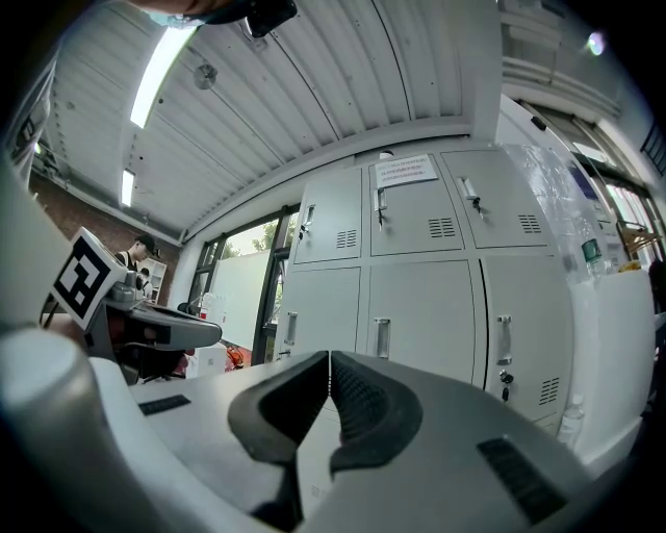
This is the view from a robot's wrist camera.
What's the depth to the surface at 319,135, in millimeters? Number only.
1309
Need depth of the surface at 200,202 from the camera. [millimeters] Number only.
2146
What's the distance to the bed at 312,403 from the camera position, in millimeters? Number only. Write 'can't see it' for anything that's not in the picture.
can't see it
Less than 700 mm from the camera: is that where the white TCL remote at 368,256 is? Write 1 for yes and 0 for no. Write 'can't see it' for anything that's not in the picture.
can't see it
